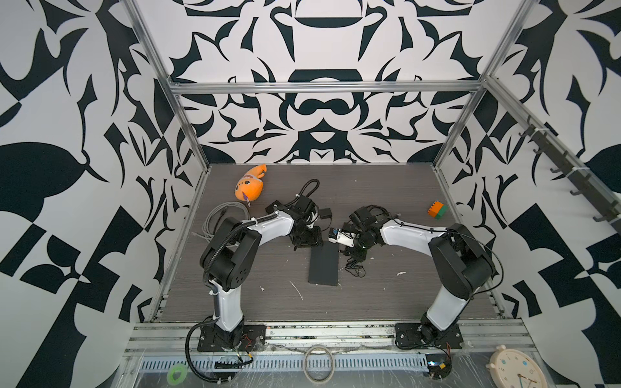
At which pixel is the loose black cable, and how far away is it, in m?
(224, 209), 1.052 m
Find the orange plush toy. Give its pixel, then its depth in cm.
(249, 188), 103.7 cm
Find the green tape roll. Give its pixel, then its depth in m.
(179, 370), 0.696 m
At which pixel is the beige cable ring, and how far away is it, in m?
(314, 347), 0.720 m
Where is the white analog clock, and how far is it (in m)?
(510, 362), 0.693 m
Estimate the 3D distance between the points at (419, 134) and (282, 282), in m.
0.899
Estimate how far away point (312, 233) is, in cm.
85.9
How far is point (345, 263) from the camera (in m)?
0.909
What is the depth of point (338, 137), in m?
1.175
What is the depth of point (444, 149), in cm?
119.2
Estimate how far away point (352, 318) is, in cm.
79.6
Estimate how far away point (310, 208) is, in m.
0.817
